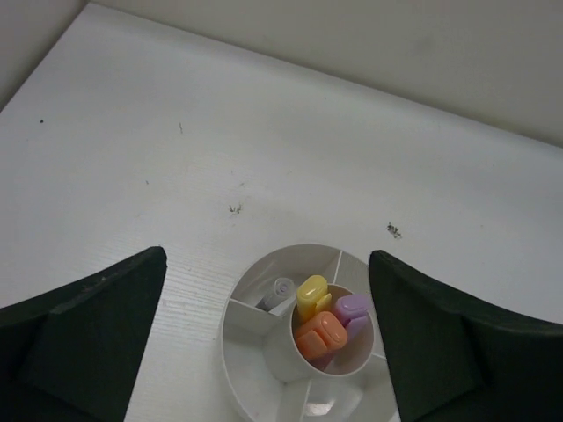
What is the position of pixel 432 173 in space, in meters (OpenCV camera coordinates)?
(0.222, -0.062, 0.492)

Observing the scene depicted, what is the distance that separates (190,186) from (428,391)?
1.128 feet

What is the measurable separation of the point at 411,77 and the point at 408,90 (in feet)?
0.077

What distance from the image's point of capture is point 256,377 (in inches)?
12.11

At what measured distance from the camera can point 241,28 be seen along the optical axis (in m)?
0.517

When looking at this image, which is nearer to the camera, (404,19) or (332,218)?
(332,218)

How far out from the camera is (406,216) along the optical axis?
17.47 inches

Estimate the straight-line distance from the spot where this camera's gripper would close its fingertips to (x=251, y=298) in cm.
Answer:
13.4

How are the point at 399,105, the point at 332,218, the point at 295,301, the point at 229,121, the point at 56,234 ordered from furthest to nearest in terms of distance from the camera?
the point at 399,105, the point at 229,121, the point at 332,218, the point at 56,234, the point at 295,301

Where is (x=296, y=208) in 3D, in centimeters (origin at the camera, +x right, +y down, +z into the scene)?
(2.1, -0.9, 41.2)

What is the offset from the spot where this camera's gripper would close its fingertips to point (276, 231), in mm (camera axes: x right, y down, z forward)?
(4, 0, 242)

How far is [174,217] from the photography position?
1.218 feet

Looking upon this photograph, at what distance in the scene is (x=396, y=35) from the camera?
1.598 ft

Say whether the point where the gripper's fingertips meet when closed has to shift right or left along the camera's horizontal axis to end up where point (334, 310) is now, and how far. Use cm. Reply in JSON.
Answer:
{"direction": "right", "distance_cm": 4.1}

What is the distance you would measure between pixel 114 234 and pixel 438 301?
33.3cm

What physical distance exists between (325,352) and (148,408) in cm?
17.6

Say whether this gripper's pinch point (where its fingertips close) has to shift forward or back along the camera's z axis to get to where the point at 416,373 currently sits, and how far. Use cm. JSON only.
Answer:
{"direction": "back", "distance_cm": 5.1}

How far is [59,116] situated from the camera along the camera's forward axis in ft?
1.317

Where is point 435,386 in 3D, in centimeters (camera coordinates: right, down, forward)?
(4.0, 4.3, 8.7)

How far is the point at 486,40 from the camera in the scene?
47.2 cm

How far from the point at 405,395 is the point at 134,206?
1.088 feet

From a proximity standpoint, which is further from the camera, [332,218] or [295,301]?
[332,218]

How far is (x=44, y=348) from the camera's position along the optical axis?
74 mm

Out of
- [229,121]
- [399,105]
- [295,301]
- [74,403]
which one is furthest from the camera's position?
[399,105]

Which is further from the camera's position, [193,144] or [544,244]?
[544,244]

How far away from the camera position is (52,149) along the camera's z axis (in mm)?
379

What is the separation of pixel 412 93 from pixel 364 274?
1.307 ft
